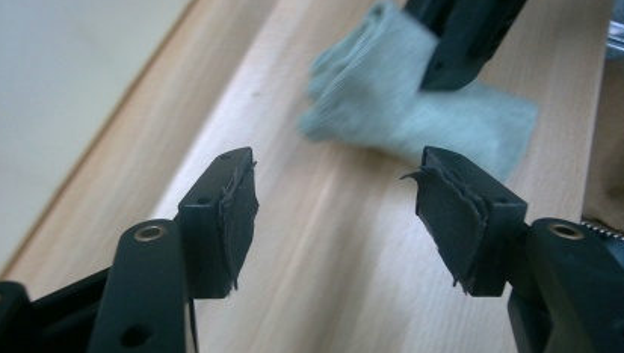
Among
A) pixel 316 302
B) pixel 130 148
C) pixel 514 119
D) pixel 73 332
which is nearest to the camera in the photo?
pixel 73 332

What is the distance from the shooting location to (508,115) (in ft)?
0.366

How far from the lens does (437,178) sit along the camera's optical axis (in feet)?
0.274

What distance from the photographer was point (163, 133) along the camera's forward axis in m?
0.158

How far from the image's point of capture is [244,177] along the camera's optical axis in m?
0.091

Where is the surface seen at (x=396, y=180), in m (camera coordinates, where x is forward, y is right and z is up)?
(0.149, 0.038, -0.002)

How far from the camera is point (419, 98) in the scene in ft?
0.396

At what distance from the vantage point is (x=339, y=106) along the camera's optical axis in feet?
0.390

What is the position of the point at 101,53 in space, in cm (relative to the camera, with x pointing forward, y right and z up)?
(13.8, -8.9, 5.2)

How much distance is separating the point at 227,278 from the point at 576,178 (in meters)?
0.159

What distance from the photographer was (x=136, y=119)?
0.529ft

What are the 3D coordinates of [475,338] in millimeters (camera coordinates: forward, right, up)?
(127, 64, -64)

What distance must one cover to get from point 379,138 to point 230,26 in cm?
11.4

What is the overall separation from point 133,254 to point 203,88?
0.121 metres

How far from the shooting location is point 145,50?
164 mm

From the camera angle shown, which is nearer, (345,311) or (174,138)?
(345,311)

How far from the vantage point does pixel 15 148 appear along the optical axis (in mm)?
118

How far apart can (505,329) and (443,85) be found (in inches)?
3.88

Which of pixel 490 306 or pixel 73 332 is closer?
pixel 73 332

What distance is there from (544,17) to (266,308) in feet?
0.685

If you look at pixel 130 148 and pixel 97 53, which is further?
pixel 130 148

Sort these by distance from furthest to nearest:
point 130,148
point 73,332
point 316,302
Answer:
point 130,148
point 316,302
point 73,332

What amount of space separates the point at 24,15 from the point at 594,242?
0.163m
